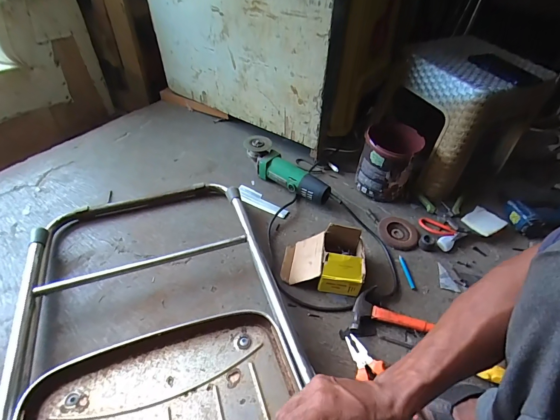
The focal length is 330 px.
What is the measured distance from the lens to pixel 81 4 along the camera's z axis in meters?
1.013

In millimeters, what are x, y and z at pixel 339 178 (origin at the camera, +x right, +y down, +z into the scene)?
(164, -87, 905)

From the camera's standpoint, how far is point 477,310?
0.354 m

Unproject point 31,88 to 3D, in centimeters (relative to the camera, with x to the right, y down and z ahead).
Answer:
(-75.2, -36.7, 98.6)

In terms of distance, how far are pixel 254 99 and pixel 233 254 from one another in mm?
444

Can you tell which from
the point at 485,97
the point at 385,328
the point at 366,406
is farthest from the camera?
the point at 485,97

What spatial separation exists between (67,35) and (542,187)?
1489 millimetres

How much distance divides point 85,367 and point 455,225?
2.663 ft

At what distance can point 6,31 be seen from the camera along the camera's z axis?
88.3cm

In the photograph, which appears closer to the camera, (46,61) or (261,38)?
(261,38)

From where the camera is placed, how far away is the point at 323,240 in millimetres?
679

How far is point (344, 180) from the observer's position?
35.52 inches

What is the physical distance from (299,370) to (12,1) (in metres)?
1.148

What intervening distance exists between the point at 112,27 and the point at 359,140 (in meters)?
0.855

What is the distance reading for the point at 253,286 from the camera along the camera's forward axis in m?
0.649

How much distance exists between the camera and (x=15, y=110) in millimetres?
973

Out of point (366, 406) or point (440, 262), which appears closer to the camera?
point (366, 406)

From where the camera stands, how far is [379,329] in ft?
1.986

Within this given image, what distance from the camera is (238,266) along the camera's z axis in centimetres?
67.7

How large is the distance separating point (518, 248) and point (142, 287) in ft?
2.782

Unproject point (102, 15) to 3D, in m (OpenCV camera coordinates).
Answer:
(-0.554, -0.609, 1.016)

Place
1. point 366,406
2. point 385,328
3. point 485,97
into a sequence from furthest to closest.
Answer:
point 485,97 → point 385,328 → point 366,406

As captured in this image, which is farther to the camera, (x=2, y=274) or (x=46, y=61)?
(x=46, y=61)
